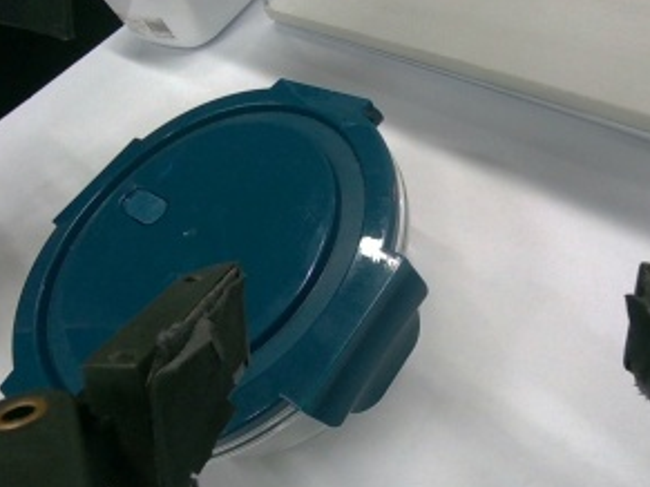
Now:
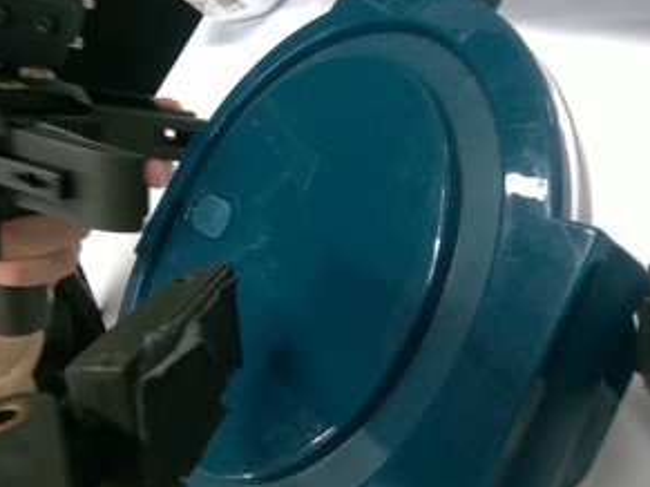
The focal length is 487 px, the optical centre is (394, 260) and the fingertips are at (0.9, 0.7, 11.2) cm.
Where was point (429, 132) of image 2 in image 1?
[326, 189]
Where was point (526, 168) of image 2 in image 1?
[376, 223]
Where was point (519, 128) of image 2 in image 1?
[378, 199]
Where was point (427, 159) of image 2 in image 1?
[321, 205]
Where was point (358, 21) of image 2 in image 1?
[288, 103]
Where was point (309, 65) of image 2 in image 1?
[243, 119]
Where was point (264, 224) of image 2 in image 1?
[191, 222]
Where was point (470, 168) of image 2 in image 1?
[345, 217]
